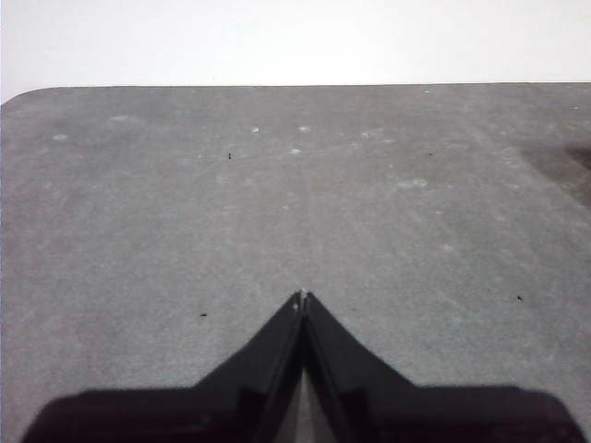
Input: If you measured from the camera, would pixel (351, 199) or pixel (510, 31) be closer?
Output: Pixel (351, 199)
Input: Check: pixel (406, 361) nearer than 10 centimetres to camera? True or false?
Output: False
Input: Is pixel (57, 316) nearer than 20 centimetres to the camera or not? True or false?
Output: False
